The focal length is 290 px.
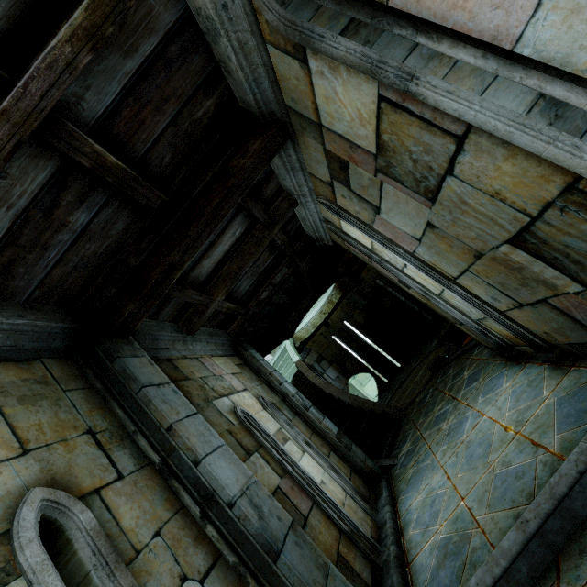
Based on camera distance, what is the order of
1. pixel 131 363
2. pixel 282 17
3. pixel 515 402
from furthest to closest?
pixel 515 402
pixel 131 363
pixel 282 17

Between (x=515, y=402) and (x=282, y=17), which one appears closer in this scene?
(x=282, y=17)

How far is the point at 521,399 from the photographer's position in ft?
11.8

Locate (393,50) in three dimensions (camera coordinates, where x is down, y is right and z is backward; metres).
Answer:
(-1.40, 0.57, -1.69)

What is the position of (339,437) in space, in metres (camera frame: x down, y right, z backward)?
(2.82, 0.90, -5.72)

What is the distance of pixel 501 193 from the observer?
1.97 meters

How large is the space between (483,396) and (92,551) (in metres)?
4.98

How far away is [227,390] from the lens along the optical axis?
458 centimetres

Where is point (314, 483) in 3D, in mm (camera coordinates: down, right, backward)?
(2538, 275, -3914)

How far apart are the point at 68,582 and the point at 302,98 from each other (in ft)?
12.2

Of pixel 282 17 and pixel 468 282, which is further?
pixel 468 282

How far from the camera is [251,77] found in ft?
8.80

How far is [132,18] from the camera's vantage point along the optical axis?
81.6 inches

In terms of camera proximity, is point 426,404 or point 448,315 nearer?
point 448,315

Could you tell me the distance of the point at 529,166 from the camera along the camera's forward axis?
166 centimetres

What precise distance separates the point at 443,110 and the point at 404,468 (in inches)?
220

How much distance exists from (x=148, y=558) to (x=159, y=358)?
2.46 m

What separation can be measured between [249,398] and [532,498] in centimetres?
366

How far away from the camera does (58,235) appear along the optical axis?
260 centimetres

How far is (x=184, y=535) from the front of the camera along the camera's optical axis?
210 centimetres

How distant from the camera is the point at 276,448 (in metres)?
4.07

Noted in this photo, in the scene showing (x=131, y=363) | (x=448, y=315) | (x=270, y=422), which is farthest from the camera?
(x=448, y=315)

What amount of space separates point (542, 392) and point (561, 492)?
5.33 ft
